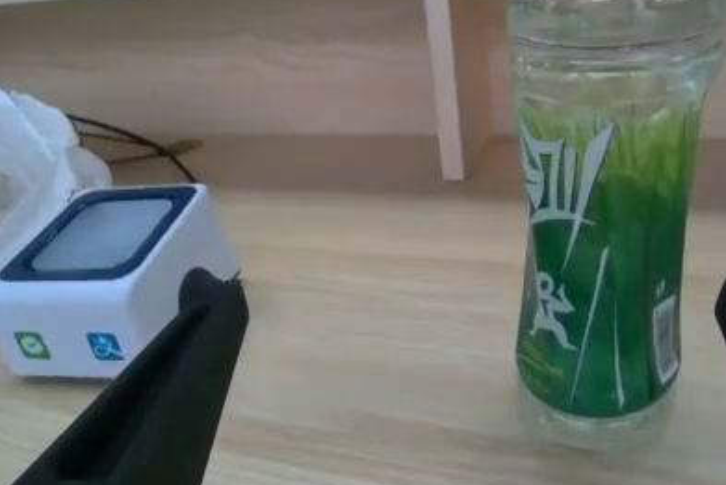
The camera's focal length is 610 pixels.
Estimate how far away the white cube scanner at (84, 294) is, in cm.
34.0
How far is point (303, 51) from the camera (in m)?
0.587
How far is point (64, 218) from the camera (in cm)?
37.0
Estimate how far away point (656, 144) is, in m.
0.189
